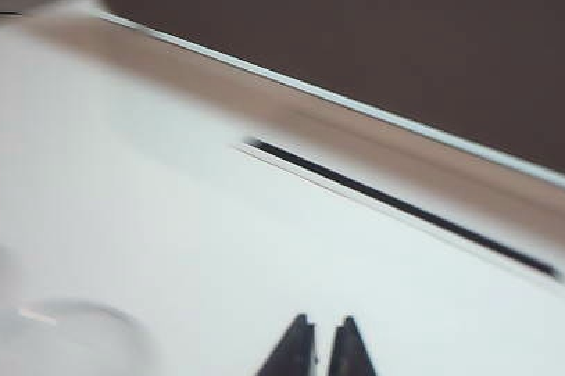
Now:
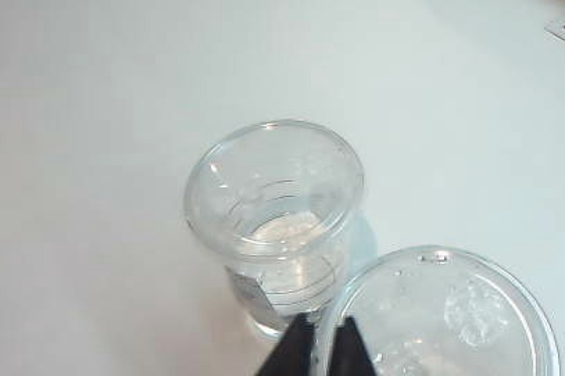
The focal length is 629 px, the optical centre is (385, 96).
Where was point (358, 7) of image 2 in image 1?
[51, 148]
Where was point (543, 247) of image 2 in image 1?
[213, 324]
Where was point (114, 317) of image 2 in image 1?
out of view
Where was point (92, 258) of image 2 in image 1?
out of view
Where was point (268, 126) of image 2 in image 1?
out of view
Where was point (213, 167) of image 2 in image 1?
out of view
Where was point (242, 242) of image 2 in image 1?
out of view
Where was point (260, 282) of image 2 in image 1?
out of view
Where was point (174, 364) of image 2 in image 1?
out of view
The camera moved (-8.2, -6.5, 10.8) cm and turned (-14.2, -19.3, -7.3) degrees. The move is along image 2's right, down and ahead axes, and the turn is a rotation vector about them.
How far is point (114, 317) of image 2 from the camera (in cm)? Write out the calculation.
In image 1: out of view, so can't triangulate
Estimated depth ≈ 41.8 cm
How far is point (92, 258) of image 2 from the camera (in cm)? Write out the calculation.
In image 1: out of view, so can't triangulate
Estimated depth ≈ 45.1 cm
